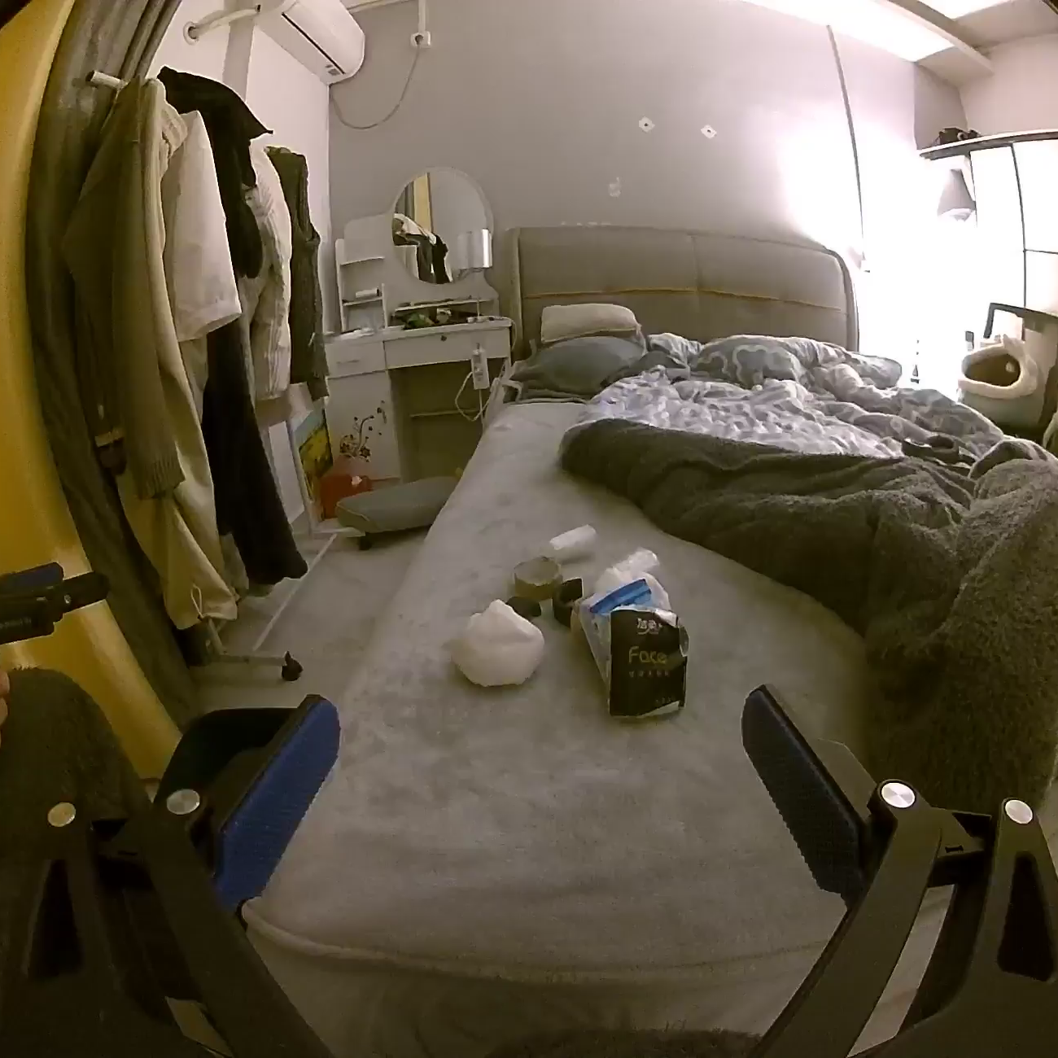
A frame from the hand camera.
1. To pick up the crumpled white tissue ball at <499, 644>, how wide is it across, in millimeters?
62 millimeters.
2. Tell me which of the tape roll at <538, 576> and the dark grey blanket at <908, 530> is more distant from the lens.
The tape roll.
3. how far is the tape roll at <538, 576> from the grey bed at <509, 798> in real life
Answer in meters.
0.238 meters.
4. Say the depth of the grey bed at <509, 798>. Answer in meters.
0.272 meters.
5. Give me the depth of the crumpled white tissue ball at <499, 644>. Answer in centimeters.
35.7 centimeters.
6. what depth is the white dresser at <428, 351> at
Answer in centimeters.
174.7 centimeters.
